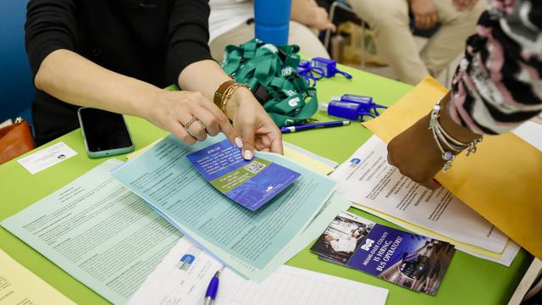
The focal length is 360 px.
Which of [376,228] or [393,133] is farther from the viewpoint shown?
[393,133]

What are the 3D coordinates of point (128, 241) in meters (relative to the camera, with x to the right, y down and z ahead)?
(-0.23, 0.14, 0.58)

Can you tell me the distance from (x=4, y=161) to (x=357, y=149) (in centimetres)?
82

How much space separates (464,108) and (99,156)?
0.69 metres

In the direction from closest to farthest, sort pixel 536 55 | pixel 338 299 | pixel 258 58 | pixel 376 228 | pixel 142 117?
pixel 536 55, pixel 338 299, pixel 376 228, pixel 142 117, pixel 258 58

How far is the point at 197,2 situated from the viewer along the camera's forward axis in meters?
1.14

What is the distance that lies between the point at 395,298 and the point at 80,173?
0.62 meters

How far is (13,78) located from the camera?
3.60ft

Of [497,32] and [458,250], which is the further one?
[458,250]

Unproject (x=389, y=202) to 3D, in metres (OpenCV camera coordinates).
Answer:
(0.22, 0.09, 0.67)

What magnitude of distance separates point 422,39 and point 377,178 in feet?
9.57

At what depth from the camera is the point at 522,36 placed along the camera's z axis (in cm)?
40

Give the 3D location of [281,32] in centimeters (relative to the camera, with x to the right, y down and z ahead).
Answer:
(4, -41, 125)

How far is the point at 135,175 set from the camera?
650 millimetres

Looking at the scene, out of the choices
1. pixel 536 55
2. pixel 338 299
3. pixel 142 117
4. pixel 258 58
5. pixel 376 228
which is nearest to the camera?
pixel 536 55

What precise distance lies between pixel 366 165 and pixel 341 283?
0.98 feet

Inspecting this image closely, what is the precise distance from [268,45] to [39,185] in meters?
0.68

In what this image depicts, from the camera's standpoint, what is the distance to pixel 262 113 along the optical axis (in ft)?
2.64

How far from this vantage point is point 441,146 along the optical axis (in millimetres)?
588

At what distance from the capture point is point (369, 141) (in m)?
0.83

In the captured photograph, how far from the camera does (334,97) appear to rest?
977 millimetres

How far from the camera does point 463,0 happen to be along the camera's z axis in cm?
238

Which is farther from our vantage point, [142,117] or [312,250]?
[142,117]
